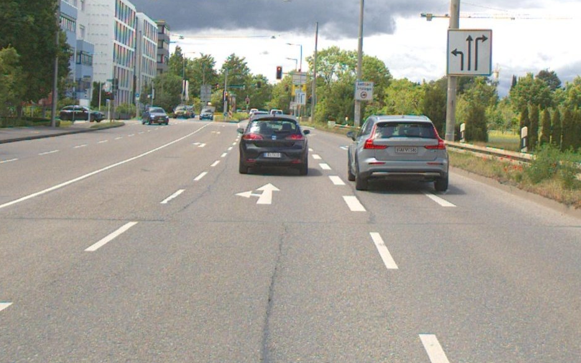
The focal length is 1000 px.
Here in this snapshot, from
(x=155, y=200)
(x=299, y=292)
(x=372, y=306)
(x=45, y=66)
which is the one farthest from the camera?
(x=45, y=66)

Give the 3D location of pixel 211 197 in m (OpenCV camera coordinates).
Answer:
(-1.44, 0.28, 18.27)

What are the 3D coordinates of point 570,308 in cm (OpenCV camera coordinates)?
(222, 96, 805)

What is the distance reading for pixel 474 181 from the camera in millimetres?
23197

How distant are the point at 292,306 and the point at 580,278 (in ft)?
10.2

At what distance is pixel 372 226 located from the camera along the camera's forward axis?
13766mm

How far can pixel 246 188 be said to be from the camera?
20.6 meters

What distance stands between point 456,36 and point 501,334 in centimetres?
2724

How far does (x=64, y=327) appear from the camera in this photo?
7.22 meters

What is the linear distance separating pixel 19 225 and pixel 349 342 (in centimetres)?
751

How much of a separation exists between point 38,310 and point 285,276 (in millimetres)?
2551

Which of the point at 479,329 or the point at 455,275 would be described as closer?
the point at 479,329

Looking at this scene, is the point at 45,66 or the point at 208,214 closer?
the point at 208,214

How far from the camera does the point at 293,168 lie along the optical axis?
970 inches

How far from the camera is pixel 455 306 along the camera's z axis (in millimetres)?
8184

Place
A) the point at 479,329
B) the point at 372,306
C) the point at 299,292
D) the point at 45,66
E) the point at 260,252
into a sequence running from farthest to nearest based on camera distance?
the point at 45,66 > the point at 260,252 > the point at 299,292 > the point at 372,306 > the point at 479,329

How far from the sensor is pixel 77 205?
1631 cm

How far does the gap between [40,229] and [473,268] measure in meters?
5.71

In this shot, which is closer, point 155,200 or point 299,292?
point 299,292

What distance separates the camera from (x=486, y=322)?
7.50 meters

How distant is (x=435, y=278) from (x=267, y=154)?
1468 centimetres

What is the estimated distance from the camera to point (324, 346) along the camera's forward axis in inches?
267

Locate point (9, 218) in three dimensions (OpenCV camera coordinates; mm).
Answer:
(-3962, 490, 14223)
